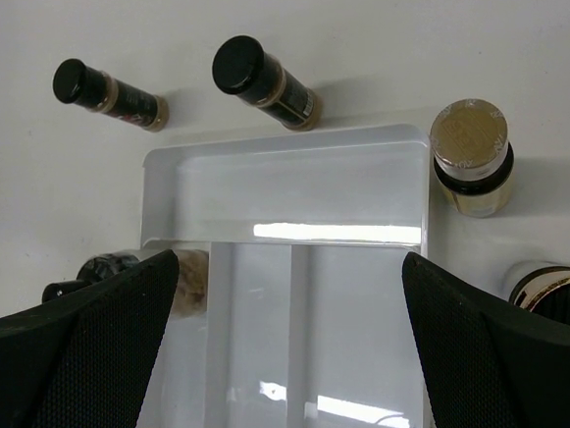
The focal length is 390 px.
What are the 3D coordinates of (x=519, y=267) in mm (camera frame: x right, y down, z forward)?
(160, 37, 254)

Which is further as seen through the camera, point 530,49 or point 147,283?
point 530,49

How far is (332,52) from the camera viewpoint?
0.338 m

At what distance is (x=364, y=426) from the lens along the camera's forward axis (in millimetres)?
297

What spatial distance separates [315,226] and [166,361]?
0.697ft

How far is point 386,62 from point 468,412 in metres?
0.288

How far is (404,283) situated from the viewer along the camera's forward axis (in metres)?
0.143

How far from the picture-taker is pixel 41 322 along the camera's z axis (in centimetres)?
8.2

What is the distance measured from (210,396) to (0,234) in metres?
0.421

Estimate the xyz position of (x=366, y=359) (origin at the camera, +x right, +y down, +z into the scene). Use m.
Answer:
(0.064, 0.115, 0.301)

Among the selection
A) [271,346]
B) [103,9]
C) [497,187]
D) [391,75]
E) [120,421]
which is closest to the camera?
[120,421]

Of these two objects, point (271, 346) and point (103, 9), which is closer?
point (271, 346)

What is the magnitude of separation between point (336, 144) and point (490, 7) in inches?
6.09

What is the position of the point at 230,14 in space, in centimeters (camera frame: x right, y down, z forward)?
(-5.7, -20.7, 39.7)

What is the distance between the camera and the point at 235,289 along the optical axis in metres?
0.364

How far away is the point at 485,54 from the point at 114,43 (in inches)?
16.73

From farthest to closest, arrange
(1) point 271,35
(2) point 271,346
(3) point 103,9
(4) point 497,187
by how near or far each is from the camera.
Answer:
(3) point 103,9 → (1) point 271,35 → (2) point 271,346 → (4) point 497,187

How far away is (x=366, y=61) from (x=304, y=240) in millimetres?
161

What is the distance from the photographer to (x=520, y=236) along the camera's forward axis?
0.258m

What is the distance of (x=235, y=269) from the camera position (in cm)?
36.6

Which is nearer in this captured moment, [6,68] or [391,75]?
[391,75]

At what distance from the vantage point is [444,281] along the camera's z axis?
10.6 cm

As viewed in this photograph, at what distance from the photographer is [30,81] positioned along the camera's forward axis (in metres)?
0.563
